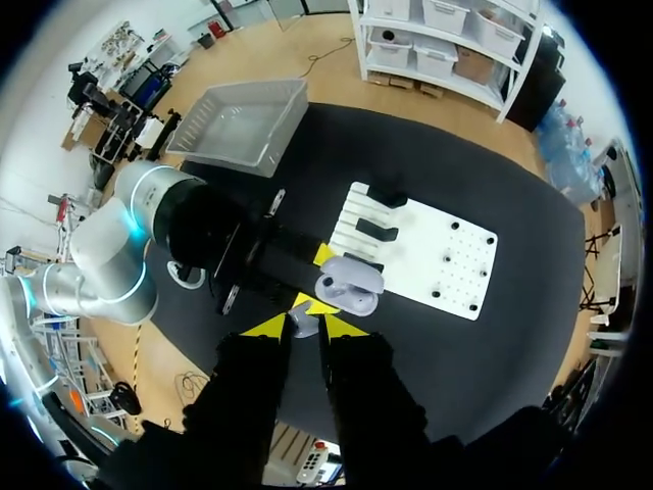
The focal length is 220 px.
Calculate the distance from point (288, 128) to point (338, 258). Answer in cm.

approx. 35.3cm

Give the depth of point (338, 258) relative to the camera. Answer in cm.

approx. 15.6cm

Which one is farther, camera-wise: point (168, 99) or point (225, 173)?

point (168, 99)

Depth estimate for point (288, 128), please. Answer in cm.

approx. 40.3cm

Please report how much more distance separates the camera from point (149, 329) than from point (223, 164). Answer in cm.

approx. 95.3cm

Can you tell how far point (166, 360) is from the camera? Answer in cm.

approx. 128.4cm

